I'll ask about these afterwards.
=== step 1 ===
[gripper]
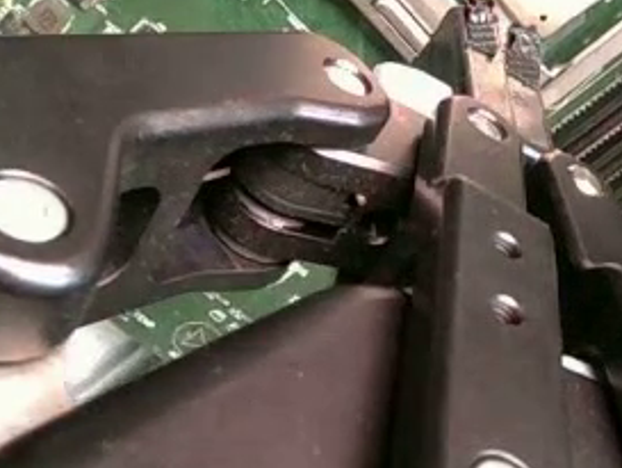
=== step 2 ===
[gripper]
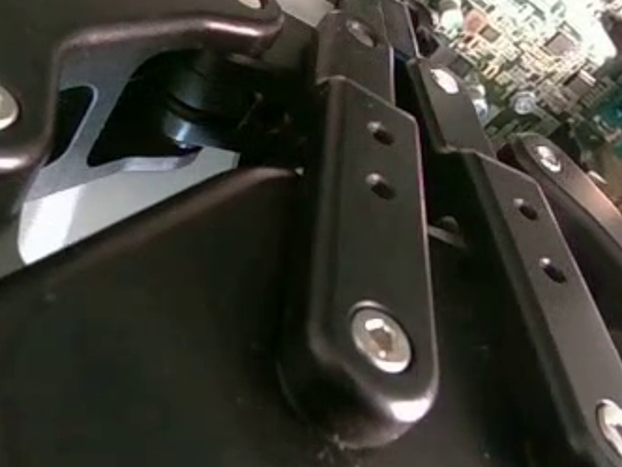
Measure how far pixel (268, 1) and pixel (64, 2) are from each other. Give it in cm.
3.9 cm

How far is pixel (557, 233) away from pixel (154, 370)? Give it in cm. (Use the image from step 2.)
6.2 cm

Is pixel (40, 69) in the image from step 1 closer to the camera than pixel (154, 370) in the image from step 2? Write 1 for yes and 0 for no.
0

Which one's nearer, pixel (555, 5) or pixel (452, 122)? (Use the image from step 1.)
pixel (452, 122)

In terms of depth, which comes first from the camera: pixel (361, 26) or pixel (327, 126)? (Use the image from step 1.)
pixel (327, 126)

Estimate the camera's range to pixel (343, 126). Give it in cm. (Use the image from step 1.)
11.7 cm

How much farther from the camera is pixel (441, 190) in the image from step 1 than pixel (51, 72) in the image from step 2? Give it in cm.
2.4 cm

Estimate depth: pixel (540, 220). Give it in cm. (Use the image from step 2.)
10.5 cm

